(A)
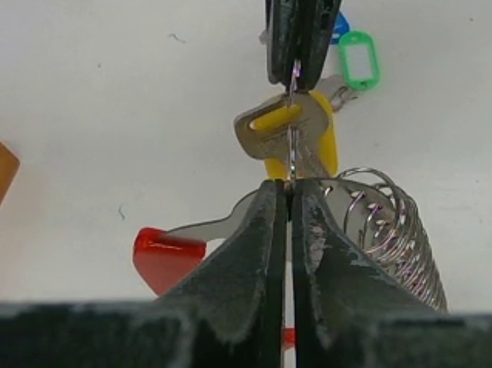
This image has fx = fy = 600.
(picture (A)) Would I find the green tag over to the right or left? right
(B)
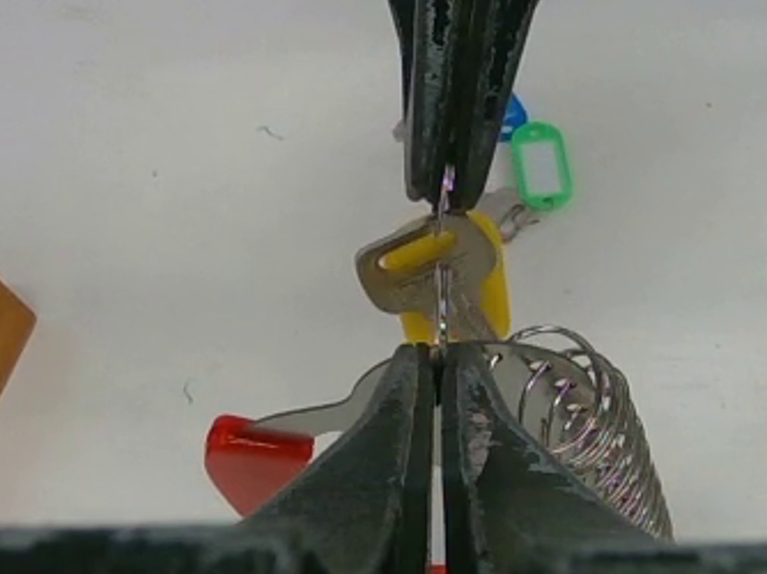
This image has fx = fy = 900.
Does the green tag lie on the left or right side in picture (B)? right
